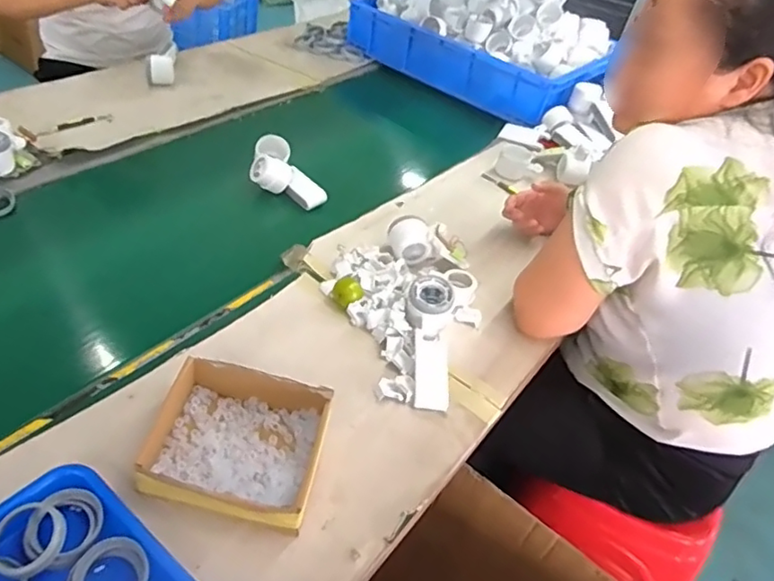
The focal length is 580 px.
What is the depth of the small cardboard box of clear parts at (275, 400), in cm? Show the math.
Opposite edges: (155, 422), (317, 465)
Real span ≈ 16.4 cm
Span in pixels = √((317 - 155)² + (465 - 422)²) = 168 px
Depth = focal length · real span / span in pixels = 580 · 16.4 / 168 = 56.6 cm
